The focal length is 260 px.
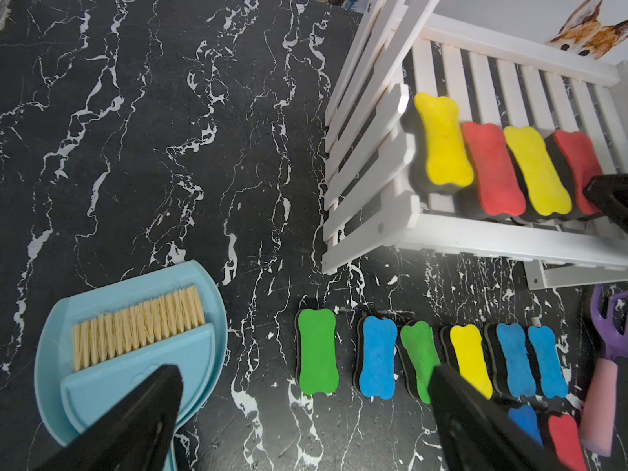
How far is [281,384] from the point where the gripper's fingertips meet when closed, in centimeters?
18.8

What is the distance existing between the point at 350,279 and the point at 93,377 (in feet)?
0.81

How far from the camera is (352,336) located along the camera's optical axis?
28.8cm

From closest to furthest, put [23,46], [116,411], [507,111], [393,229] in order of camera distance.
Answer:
1. [116,411]
2. [393,229]
3. [507,111]
4. [23,46]

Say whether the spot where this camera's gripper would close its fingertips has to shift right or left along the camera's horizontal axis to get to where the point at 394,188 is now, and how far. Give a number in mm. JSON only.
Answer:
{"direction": "right", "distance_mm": 54}

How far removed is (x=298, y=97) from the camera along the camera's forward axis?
13.97 inches

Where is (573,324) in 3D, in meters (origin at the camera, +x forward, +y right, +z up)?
(0.360, 0.343, -0.110)

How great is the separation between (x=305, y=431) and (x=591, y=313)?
393mm

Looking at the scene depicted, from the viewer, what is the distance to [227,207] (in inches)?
11.50

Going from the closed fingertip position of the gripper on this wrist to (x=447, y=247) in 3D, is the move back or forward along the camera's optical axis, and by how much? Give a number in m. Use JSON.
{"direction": "forward", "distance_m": 0.081}

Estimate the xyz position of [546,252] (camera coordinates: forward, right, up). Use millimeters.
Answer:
(193, 166, -11)

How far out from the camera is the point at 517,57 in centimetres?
26.0

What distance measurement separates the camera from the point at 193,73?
0.33 metres

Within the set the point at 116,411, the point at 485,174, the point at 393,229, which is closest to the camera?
the point at 116,411

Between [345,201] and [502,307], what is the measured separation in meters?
0.26

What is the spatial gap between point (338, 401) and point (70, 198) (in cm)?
33.0

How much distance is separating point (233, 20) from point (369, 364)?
0.45m

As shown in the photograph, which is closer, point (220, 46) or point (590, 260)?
point (590, 260)

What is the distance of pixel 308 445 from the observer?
0.25 meters

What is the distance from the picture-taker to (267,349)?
0.27m

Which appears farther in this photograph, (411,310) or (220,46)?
(220,46)

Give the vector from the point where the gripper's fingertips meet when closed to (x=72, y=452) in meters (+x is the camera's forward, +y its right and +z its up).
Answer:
(-0.034, -0.055, 0.000)

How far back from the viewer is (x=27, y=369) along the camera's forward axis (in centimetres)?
21.7

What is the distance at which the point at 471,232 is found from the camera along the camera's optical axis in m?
0.18

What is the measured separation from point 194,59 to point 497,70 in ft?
1.14

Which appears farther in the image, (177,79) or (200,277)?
(177,79)

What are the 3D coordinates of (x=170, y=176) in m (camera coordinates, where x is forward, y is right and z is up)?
(0.286, -0.159, 0.061)
